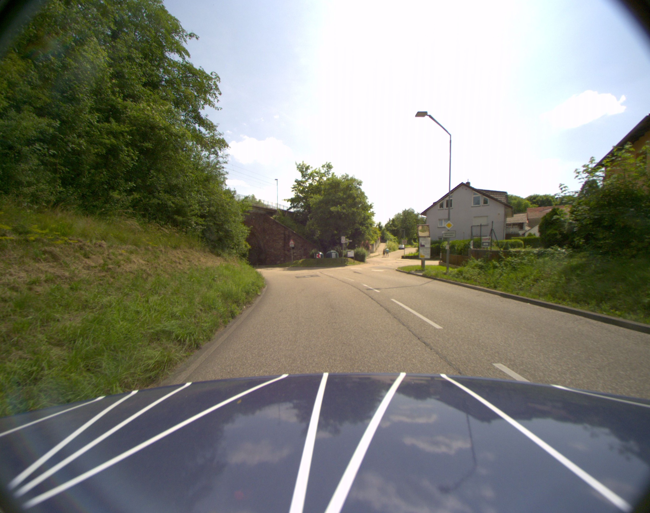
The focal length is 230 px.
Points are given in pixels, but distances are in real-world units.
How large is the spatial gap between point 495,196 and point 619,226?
98.5 feet

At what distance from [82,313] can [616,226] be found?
11899 millimetres

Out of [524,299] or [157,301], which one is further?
[524,299]

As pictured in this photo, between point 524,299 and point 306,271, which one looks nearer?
point 524,299

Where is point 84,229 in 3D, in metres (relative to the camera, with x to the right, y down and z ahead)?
(-5.27, -0.63, 4.96)

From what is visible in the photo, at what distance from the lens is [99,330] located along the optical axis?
2.95m

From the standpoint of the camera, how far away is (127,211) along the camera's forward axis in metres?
6.92

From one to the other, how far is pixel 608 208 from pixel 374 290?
7.39m

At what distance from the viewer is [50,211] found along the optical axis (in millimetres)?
4909

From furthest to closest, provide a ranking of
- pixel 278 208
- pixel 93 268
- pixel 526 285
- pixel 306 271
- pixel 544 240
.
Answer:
pixel 278 208 → pixel 306 271 → pixel 544 240 → pixel 526 285 → pixel 93 268

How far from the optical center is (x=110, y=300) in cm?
385

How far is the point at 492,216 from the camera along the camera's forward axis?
31825 mm

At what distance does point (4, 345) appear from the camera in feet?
7.46

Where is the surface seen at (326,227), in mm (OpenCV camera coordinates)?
(26, -4027, 28978)

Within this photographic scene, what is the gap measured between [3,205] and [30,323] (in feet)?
10.2

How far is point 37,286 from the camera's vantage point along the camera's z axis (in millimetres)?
3255

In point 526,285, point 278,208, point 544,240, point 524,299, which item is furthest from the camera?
point 278,208

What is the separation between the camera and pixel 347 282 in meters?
12.9

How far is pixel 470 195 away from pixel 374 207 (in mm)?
18531

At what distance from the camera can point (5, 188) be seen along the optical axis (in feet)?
13.5

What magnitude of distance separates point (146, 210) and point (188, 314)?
16.4 feet

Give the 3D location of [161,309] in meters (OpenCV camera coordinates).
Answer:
(-3.15, 0.97, 4.35)

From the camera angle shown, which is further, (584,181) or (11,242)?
(584,181)
